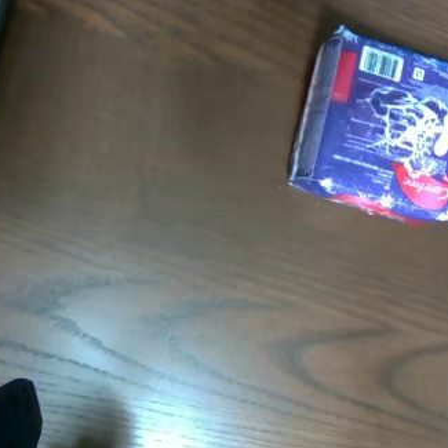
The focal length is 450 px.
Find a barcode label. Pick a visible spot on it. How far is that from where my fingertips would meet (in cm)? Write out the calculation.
Where the fingertips would meet: pixel (246, 406), depth ≈ 9.5 cm
Barcode label: pixel (382, 66), depth ≈ 32.7 cm
Forward = object depth - fingertip depth = 32.7 - 9.5 = 23.2 cm
Right of the fingertips ≈ 9.7 cm
Down from the fingertips ≈ -16.7 cm
Distance = √(forward² + right² + down²) = √(23.2² + 9.7² + (-16.7)²) = 30.2 cm
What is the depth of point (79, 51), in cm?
34.4
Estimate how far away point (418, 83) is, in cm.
33.2
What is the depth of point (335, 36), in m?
0.332
